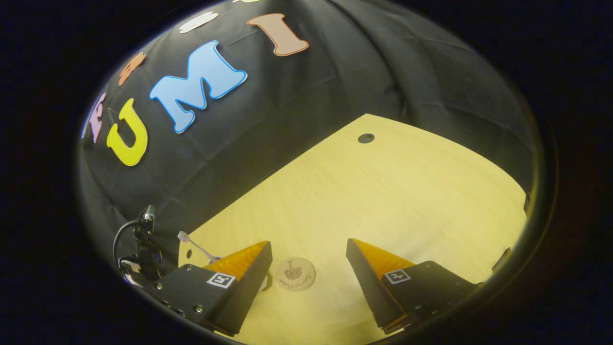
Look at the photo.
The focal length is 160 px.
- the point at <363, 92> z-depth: 54.1cm
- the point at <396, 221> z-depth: 23.2cm
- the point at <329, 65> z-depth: 44.4cm
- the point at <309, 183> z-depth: 42.3cm
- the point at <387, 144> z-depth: 38.1cm
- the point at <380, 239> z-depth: 22.5cm
